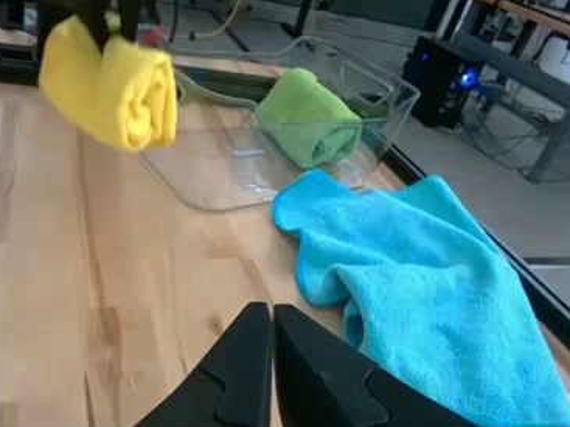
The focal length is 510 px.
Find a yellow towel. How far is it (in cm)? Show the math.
Pixel: (111, 90)
Opposite edges: (92, 134), (129, 42)
Span in pixels = √((129 − 92)² + (134 − 42)²) = 99 px
True span ≈ 6.8 cm
Distance from the camera = focal length × true span ÷ span in pixels = 510 × 6.8 ÷ 99 = 35.0 cm
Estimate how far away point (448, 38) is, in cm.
368.7
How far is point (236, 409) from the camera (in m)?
0.062
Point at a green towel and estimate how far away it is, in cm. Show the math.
Pixel: (305, 117)
Opposite edges: (273, 87), (342, 156)
Span in pixels = √((342 − 273)² + (156 − 87)²) = 98 px
True span ≈ 10.2 cm
Distance from the camera = focal length × true span ÷ span in pixels = 510 × 10.2 ÷ 98 = 53.1 cm
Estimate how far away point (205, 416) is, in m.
0.060
